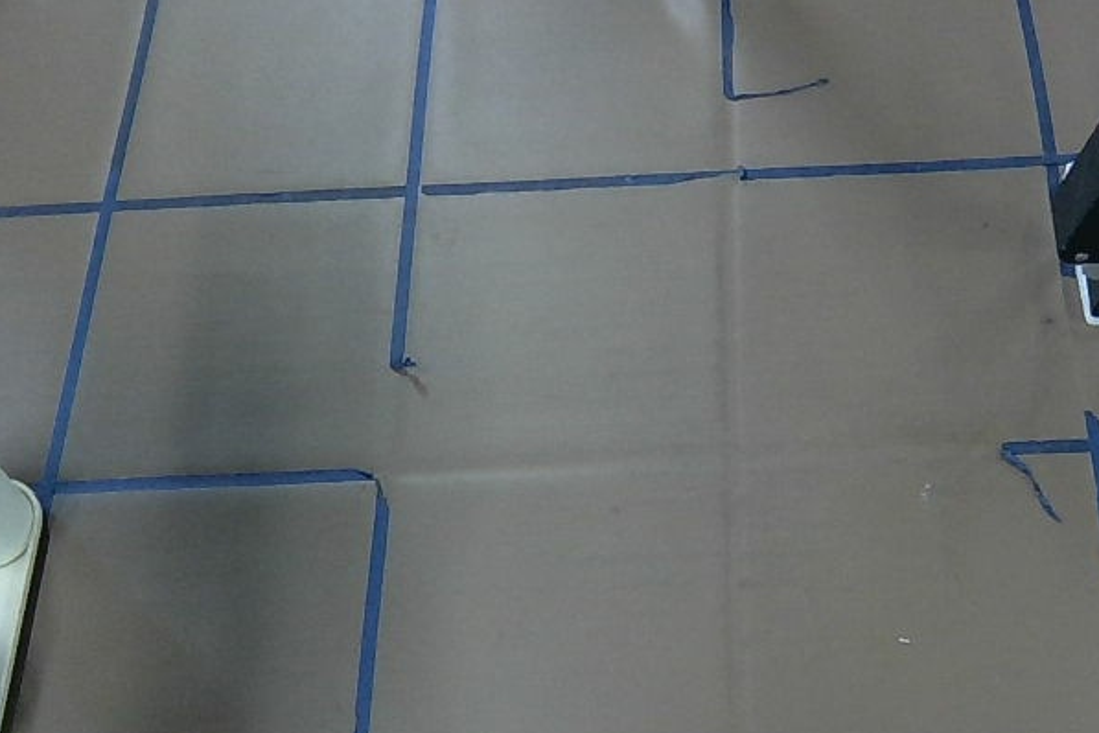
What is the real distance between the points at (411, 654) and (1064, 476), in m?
0.450
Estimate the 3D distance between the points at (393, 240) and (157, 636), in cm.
33.7
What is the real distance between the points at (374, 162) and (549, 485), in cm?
31.7
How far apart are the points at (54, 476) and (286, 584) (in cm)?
19.5
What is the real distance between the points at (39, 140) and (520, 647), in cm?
60.1
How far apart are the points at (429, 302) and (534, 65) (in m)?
0.231
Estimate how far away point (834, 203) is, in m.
0.966
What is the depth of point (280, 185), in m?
1.002
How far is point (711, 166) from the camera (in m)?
0.988
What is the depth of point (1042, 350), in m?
0.908
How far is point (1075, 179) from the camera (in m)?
0.455
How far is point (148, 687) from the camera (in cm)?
83.8
